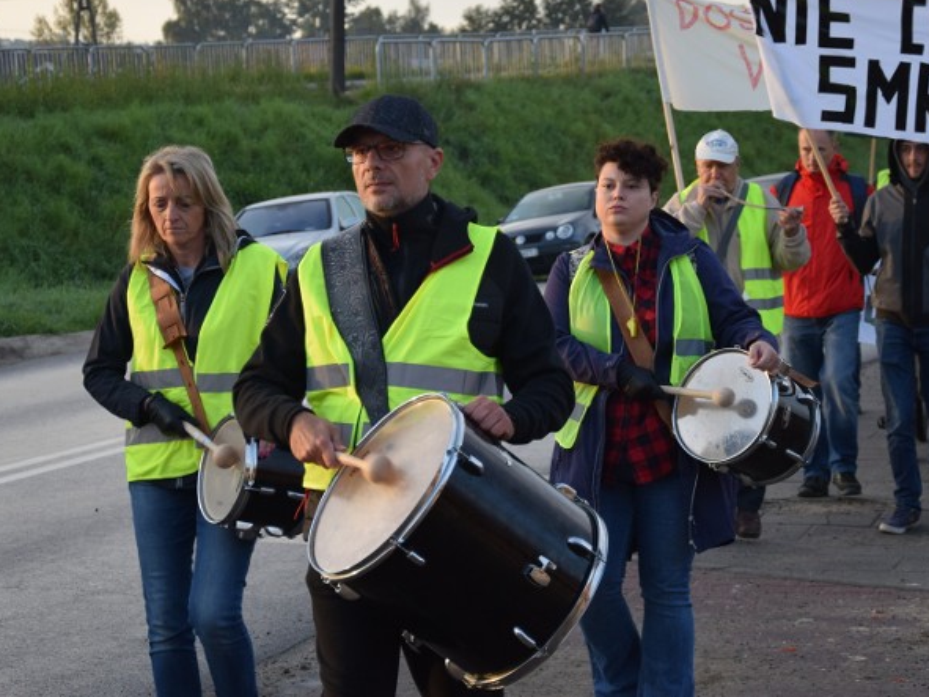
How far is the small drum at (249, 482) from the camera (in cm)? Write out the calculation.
Edge pixels: (232, 416), (232, 529)
Physical size ≈ 30.7 cm
Size in pixels = 529 - 416 = 113 px
Focal length ≈ 1870 px
Depth = focal length * physical size / size in pixels = 1870 * 30.7 / 113 = 508.0 cm
